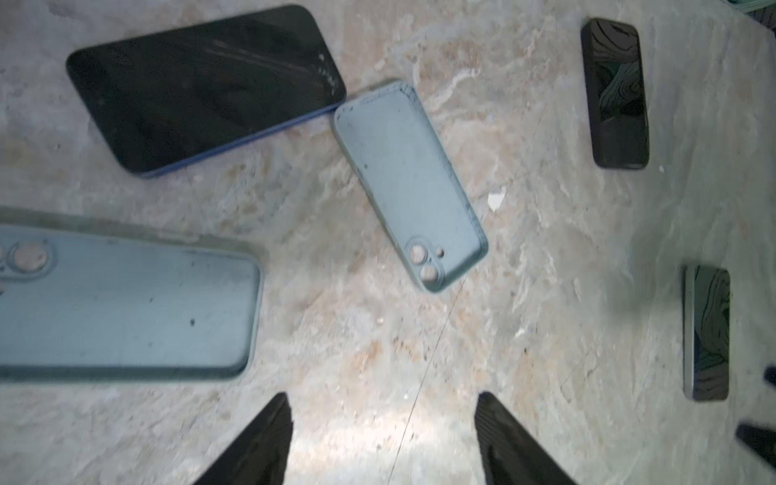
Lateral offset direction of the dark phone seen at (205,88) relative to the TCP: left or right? left
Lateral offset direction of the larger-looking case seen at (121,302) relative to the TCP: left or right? left
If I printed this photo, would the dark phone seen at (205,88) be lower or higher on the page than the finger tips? higher
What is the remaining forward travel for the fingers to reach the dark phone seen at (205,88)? 13.5 centimetres
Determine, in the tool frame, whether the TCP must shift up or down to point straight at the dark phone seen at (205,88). up
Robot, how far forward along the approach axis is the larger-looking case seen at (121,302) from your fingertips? 6.8 centimetres
